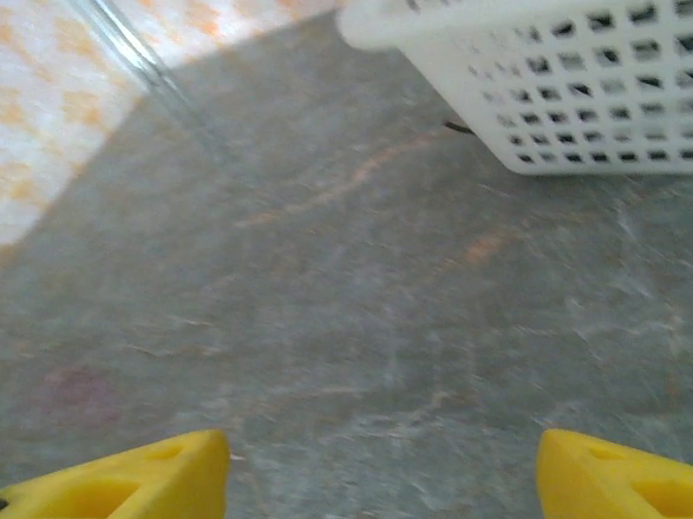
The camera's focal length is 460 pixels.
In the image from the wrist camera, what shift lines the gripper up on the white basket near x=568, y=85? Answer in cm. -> right: 6.1, up: 6.4
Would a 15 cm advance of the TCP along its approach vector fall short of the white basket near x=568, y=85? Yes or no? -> No.
